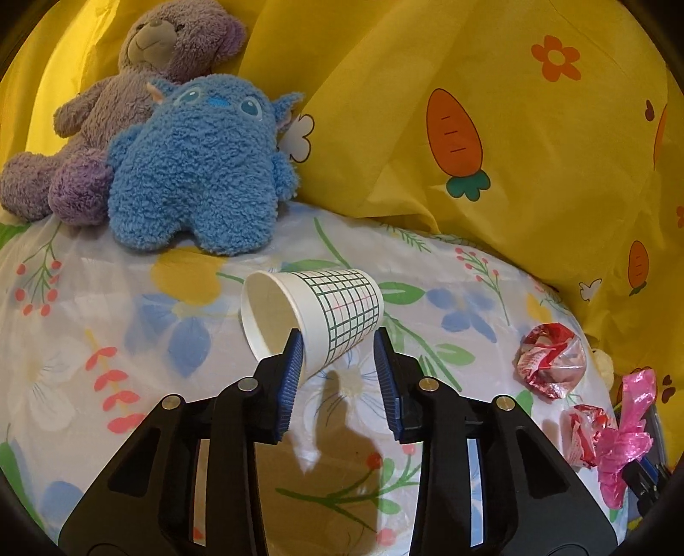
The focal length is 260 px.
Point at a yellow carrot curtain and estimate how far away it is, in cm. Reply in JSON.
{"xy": [491, 106], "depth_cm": 24.9}
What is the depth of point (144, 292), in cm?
15.6
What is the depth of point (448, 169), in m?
0.32
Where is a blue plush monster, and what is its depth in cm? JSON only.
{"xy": [201, 167], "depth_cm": 17.8}
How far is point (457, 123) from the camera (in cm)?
27.6
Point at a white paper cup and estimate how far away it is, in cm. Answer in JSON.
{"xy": [316, 316], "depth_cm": 12.6}
